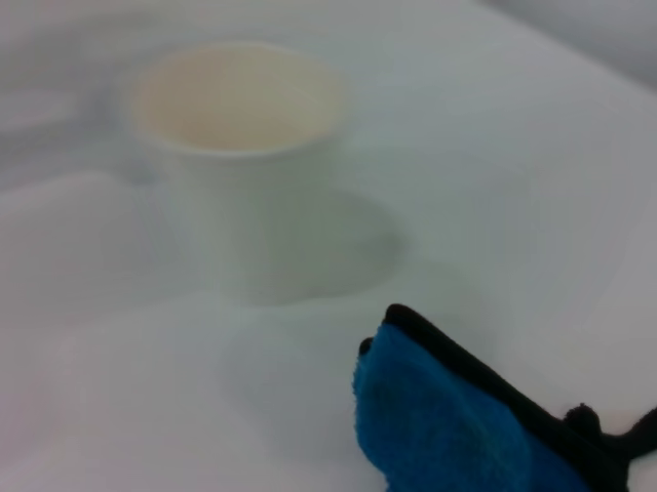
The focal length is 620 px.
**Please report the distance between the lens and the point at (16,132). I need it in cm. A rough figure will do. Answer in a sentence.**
It's about 34 centimeters away.

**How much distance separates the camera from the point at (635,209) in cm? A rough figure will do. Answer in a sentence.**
The camera is 30 centimeters from the point at (635,209).

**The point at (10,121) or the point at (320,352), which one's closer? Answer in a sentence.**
The point at (320,352) is closer to the camera.

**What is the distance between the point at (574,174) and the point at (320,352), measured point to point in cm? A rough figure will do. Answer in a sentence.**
It comes to 17 centimeters.

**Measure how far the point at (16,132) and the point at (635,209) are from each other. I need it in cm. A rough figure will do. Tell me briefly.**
Around 32 centimeters.

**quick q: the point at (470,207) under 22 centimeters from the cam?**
nope

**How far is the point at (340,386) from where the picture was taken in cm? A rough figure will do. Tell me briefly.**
23 centimeters, roughly.

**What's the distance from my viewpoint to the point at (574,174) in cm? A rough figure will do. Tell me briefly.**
32 centimeters, roughly.

